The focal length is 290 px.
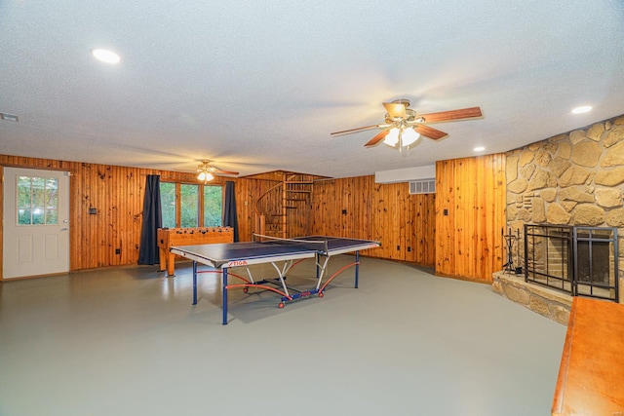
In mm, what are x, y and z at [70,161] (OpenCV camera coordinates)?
(-4621, -896, 5477)

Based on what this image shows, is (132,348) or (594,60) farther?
(132,348)

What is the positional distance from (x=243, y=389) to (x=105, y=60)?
239cm

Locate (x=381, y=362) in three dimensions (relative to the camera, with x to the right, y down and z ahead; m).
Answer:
(0.58, 1.28, 2.37)

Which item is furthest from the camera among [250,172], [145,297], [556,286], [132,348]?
[250,172]

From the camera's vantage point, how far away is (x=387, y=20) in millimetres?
1457

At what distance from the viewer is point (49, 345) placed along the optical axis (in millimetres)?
2625

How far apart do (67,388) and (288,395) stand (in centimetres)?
155

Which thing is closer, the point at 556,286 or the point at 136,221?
the point at 556,286

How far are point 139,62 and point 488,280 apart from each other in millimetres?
5523

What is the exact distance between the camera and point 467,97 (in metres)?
2.44

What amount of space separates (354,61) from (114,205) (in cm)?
616

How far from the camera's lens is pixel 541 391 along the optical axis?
199 centimetres

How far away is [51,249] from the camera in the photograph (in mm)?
5359

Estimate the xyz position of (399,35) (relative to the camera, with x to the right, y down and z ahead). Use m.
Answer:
(0.48, -0.95, 1.57)

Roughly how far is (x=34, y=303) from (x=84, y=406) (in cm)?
292

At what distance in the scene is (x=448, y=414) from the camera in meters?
1.79

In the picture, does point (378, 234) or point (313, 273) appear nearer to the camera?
point (313, 273)

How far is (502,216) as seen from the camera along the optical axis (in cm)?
468

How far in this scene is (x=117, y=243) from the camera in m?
6.05

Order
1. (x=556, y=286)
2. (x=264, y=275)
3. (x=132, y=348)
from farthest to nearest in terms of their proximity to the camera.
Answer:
(x=264, y=275)
(x=556, y=286)
(x=132, y=348)

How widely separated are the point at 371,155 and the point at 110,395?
14.8 ft

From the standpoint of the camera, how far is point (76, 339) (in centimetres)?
274
